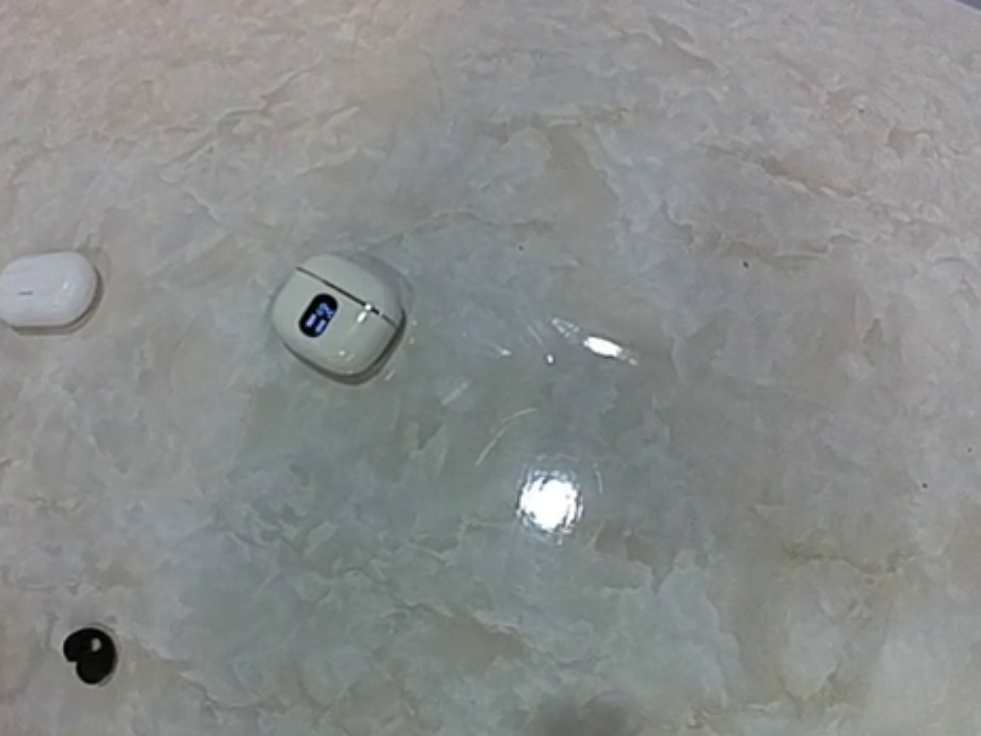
How wide must the gripper open to fit around the patch-top white case at (337, 314)?
1) 28 millimeters
2) 52 millimeters
Answer:
2
What's the 3D distance the patch-top white case at (337, 314) to the plain white case at (47, 289)?
1) 65 millimeters
2) 166 millimeters
3) 104 millimeters
Answer:
2
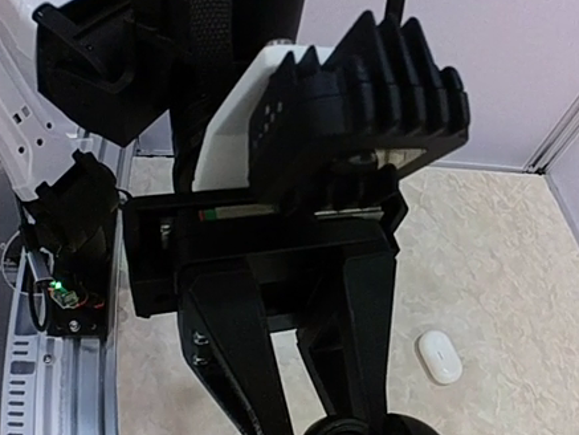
How wide must the gripper open to fit around the closed white pebble-like case?
1) 40 millimeters
2) 24 millimeters
3) 68 millimeters
Answer:
1
